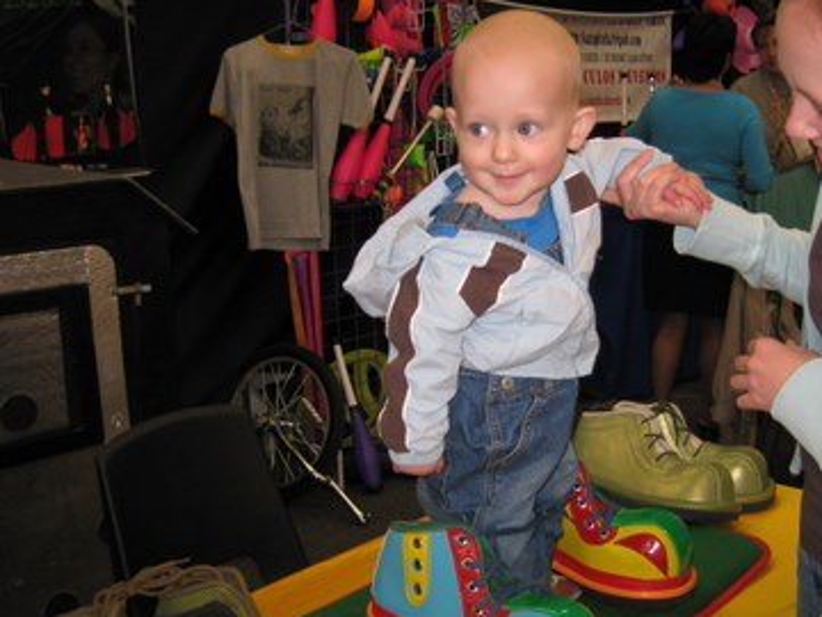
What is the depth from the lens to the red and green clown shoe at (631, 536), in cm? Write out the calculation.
Edges: (563, 517), (697, 583)
Real size across the view ≈ 21.3 cm
Apparent size = sqrt((697 - 563)^2 + (583 - 517)^2) = 149 px
Focal length ≈ 970 px
Distance from the camera = focal length * real size / apparent size = 970 * 21.3 / 149 = 138.7 cm
